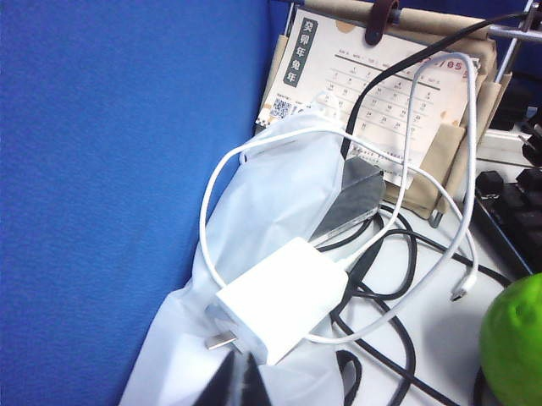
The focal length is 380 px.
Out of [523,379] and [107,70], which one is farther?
[523,379]

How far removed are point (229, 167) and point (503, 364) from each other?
23.1 cm

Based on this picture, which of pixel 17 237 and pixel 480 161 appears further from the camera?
pixel 480 161

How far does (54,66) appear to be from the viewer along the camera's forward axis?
0.129 metres

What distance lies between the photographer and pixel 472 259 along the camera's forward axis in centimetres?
30.1

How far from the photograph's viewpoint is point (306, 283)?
0.719 feet

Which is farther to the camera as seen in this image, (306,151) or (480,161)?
(480,161)

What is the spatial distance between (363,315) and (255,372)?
18.6 centimetres

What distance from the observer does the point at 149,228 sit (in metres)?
0.208

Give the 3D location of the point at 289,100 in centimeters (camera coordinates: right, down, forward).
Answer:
(1.1, -10.1, 37.4)

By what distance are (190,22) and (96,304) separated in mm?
159

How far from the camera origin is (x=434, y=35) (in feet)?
1.020

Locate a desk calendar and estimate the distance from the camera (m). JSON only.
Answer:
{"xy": [399, 92], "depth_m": 0.327}

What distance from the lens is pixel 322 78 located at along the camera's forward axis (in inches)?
14.11

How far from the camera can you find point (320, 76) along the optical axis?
0.359 meters

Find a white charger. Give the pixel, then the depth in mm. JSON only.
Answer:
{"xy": [279, 297], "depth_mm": 211}

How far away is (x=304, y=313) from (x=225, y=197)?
0.119 m

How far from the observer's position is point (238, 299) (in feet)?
0.680

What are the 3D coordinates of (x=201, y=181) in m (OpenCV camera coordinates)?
(-0.054, -0.016, 0.270)
